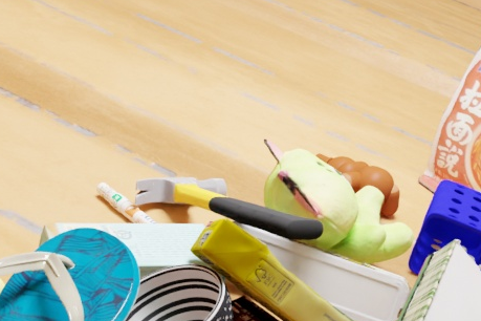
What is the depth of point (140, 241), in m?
0.929
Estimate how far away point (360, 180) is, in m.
1.216
